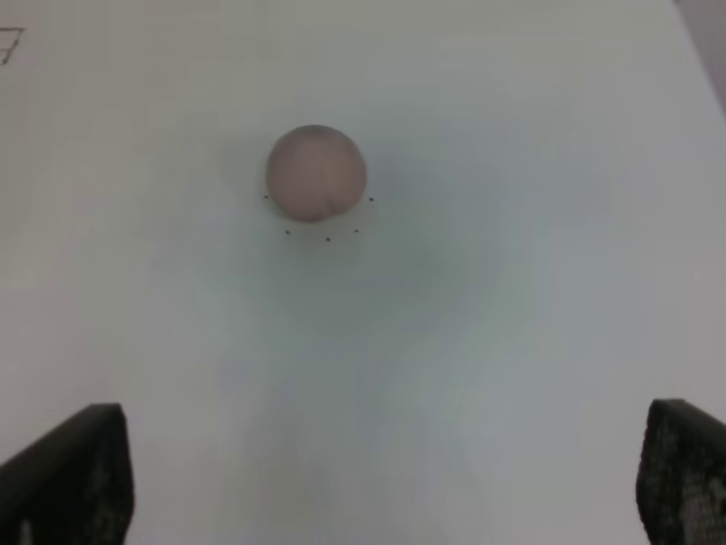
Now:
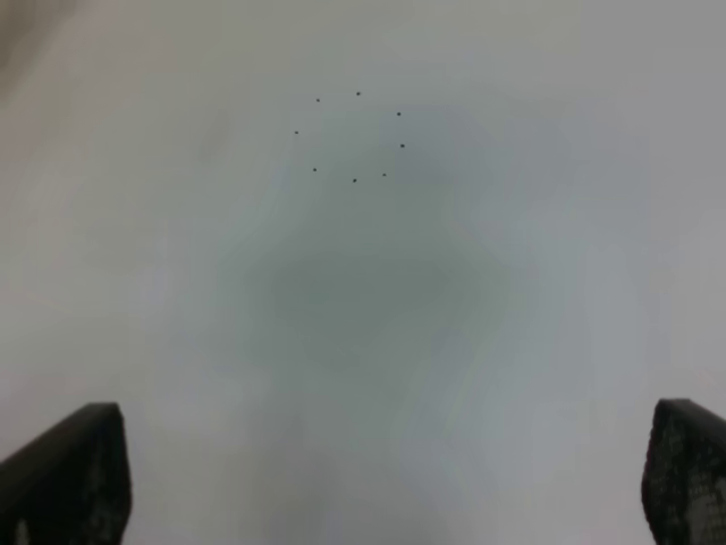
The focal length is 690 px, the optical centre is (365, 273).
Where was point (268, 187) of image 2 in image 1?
[248, 253]
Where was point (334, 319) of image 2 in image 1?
[327, 389]
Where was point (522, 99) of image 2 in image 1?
[495, 132]
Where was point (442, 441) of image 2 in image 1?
[447, 510]
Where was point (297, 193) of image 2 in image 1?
[278, 256]
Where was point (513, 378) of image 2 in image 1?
[511, 435]
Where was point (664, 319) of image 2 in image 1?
[656, 357]
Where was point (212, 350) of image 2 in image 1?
[208, 435]
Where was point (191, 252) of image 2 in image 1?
[177, 331]
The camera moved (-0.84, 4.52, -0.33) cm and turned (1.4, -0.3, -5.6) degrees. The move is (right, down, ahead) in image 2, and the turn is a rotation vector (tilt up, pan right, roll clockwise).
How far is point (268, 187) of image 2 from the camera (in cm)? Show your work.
Same point in image 1: (248, 253)
Lens distortion: small
With the camera's turn undone = (248, 253) rotated by (-1.4, 0.3, 5.6) degrees = (253, 259)
Shift in y = 259 - 187 = 72 px
Pixels from centre = 259 - 273 = -14 px
Depth = (focal length * move down - pixels from centre * move ahead) / shift = (690 * 4.52 - (-14) * (-0.33)) / 72 = (3118.8 - 4.62) / 72 = 3114.18 / 72 = 43.3 cm
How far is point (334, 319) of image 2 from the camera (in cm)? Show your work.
Same point in image 1: (327, 389)
Lens distortion: small
With the camera's turn undone = (327, 389) rotated by (-1.4, 0.3, 5.6) degrees = (318, 402)
Shift in y = 402 - 319 = 83 px
Pixels from centre = 402 - 273 = 129 px
Depth = (focal length * move down - pixels from centre * move ahead) / shift = (690 * 4.52 - 129 * (-0.33)) / 83 = (3118.8 - (-42.57)) / 83 = 3161.37 / 83 = 38.1 cm
